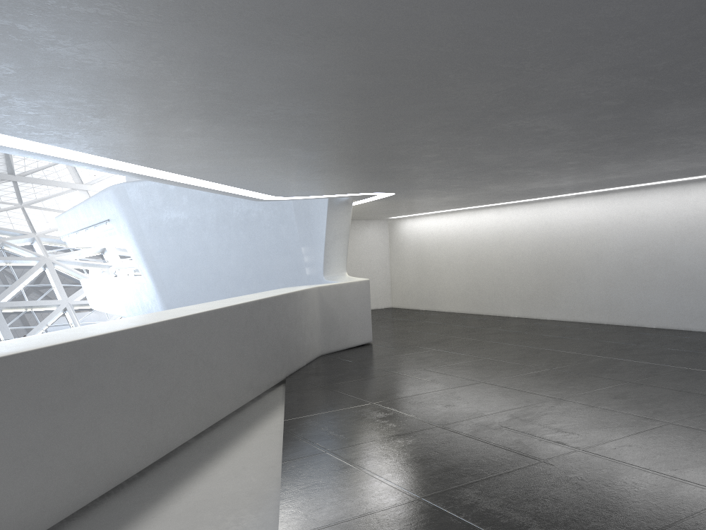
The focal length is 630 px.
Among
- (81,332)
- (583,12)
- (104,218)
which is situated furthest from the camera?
(104,218)

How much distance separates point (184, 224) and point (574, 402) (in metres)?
17.7

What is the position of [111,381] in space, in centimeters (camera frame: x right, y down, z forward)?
(-264, 128, 687)

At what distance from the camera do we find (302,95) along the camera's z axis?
18.8 ft

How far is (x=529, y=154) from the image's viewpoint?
10459 mm

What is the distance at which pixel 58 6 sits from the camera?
3.53 m

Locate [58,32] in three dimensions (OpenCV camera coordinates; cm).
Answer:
(-183, -144, 390)

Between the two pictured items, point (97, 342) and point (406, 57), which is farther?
point (97, 342)

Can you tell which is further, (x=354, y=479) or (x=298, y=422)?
(x=298, y=422)

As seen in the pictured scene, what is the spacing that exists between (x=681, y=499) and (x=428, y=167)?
7010 mm

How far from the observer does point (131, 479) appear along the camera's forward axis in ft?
24.0

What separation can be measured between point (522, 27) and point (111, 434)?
5.73 m

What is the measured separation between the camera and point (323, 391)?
1105 centimetres

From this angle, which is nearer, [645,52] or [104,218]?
[645,52]

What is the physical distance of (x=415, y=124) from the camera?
741 centimetres

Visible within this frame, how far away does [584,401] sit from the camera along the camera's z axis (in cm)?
947

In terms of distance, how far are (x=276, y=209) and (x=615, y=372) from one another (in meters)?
12.9

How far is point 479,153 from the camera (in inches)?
400

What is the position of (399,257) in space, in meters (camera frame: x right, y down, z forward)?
(2.01, -0.32, 26.75)

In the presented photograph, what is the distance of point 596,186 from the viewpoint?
52.9ft

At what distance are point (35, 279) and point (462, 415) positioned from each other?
4762 cm

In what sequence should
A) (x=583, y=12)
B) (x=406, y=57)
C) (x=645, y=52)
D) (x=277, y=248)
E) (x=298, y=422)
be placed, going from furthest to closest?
(x=277, y=248) > (x=298, y=422) > (x=645, y=52) > (x=406, y=57) > (x=583, y=12)

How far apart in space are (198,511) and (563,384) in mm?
6843
